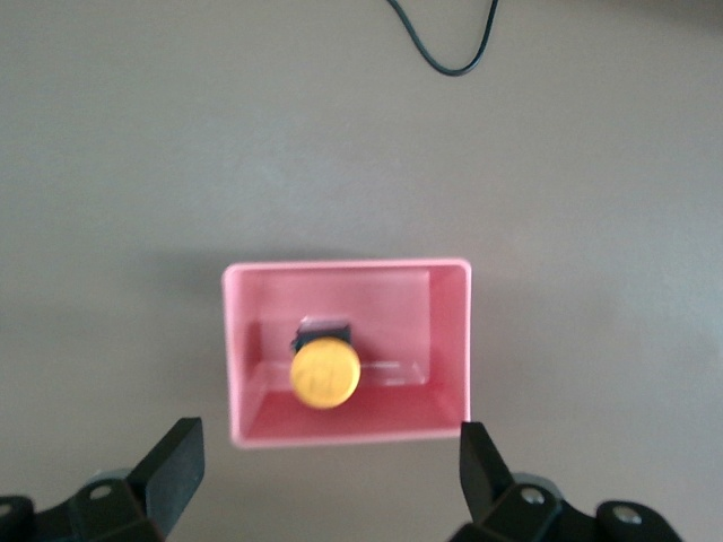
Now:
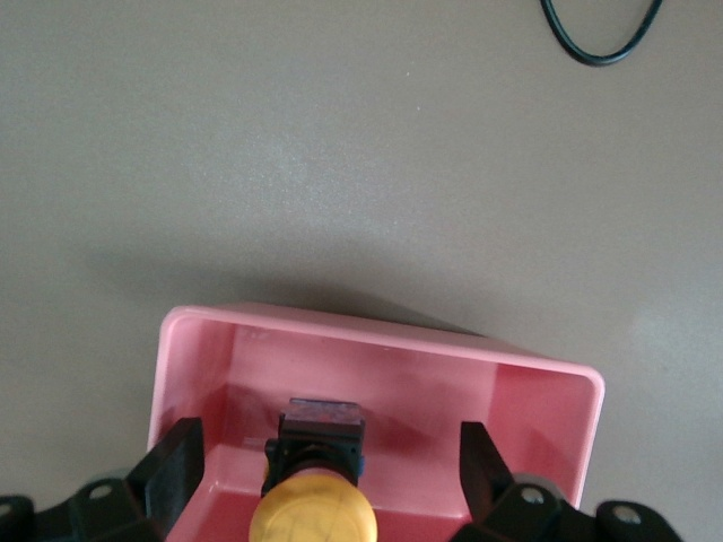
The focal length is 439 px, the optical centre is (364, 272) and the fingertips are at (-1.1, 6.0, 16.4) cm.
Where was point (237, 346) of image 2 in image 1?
[266, 292]
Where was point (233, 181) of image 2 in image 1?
[238, 193]
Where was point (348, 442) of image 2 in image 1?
[340, 331]
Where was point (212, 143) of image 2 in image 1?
[221, 171]
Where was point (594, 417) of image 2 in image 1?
[468, 286]
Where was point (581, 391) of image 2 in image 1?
[461, 274]
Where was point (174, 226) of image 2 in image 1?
[206, 228]
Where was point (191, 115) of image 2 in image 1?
[205, 156]
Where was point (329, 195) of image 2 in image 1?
[301, 191]
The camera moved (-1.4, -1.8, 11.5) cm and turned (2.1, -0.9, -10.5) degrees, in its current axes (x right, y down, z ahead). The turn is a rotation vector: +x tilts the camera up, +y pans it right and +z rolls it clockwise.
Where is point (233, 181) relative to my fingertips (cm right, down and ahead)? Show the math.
Match in image 1: (238, 193)
Lens distortion: small
With the camera's turn undone = (238, 193) rotated by (-2.1, 0.9, 10.5) degrees = (261, 189)
Disparity in x = 261 − 233 = 28 px
Pixels from centre = 261 − 364 = -103 px
Depth = (focal length × move right − pixels from centre × move ahead) ÷ disparity = (439 × (-1.4) − (-103) × 11.5) ÷ 28 = (-614.6 − (-1184.5)) ÷ 28 = 569.9 ÷ 28 = 20.4 cm
Right of the camera = (x − centre x) × depth ÷ focal length = (233 − 364) × 20.4 ÷ 439 = -6.1 cm
Down from the camera = (y − centre y) × depth ÷ focal length = (181 − 272) × 20.4 ÷ 439 = -4.2 cm
Offset = (right, down, depth) − fingertips = (-6.1, -4.2, 20.4) − (-1.1, 6.0, 16.4) = (-5.0, -10.2, 4.0) cm
Is that point where the fingertips would close? no
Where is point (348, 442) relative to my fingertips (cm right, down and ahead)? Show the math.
Match in image 1: (340, 331)
Lens distortion: small
With the camera's turn undone = (340, 331) rotated by (-2.1, 0.9, 10.5) degrees = (335, 343)
Disparity in y = 343 − 442 = -99 px
Pixels from centre = 343 − 272 = 71 px
Depth = (focal length × move down − pixels from centre × move ahead) ÷ disparity = (439 × (-1.8) − 71 × 11.5) ÷ (-99) = (-790.2 − 816.5) ÷ (-99) = -1606.7 ÷ (-99) = 16.2 cm
Right of the camera = (x − centre x) × depth ÷ focal length = (348 − 364) × 16.2 ÷ 439 = -0.6 cm
Down from the camera = (y − centre y) × depth ÷ focal length = (442 − 272) × 16.2 ÷ 439 = 6.3 cm
Offset = (right, down, depth) − fingertips = (-0.6, 6.3, 16.2) − (-1.1, 6.0, 16.4) = (0.5, 0.3, -0.2) cm
Is that point where the fingertips would close? yes
